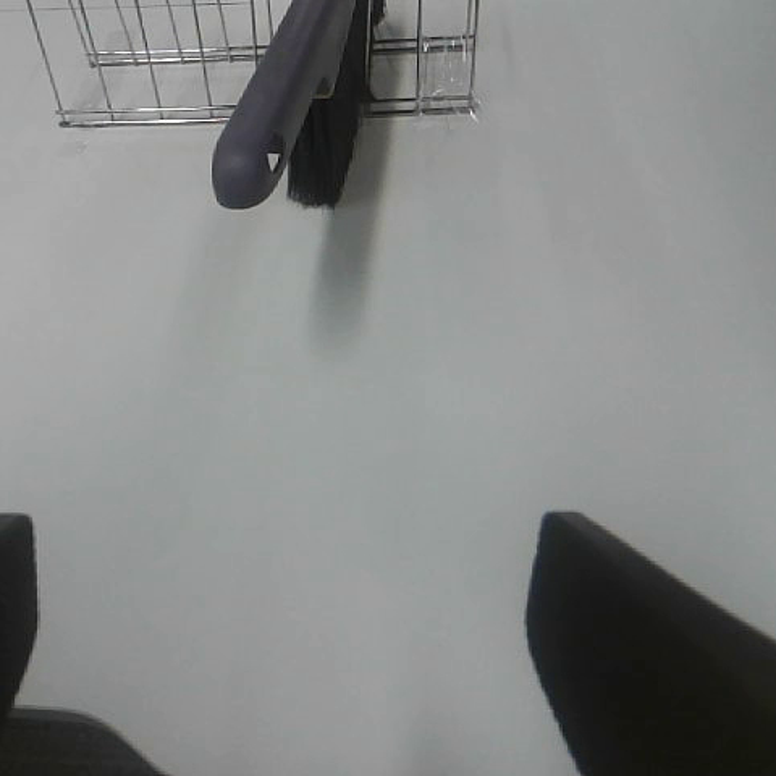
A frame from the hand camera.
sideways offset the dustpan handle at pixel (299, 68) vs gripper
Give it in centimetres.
1.3 right
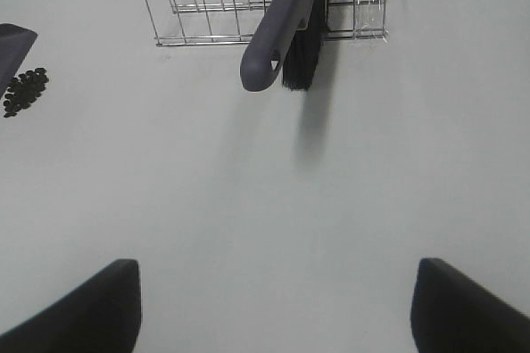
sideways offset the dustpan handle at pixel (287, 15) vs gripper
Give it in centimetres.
1.5 right
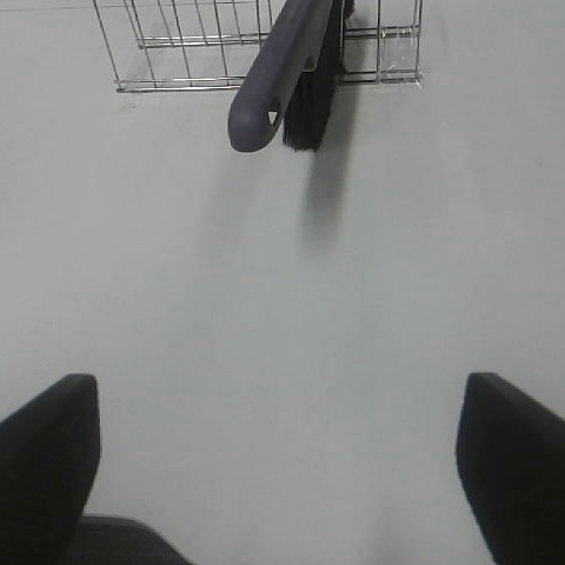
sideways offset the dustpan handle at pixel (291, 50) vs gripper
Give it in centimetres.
1.3 right
